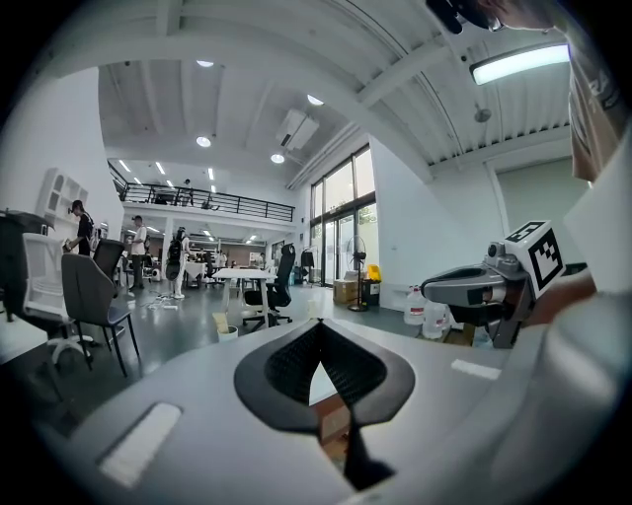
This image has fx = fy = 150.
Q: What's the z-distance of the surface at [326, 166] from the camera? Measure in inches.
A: 206.7 inches
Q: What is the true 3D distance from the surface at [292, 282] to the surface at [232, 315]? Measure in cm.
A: 352.0 centimetres
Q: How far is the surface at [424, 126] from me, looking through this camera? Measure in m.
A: 1.389 metres
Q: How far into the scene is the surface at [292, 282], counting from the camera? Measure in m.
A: 5.494 metres
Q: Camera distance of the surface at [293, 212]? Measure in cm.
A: 695.7 centimetres
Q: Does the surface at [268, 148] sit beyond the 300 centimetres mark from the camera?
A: yes
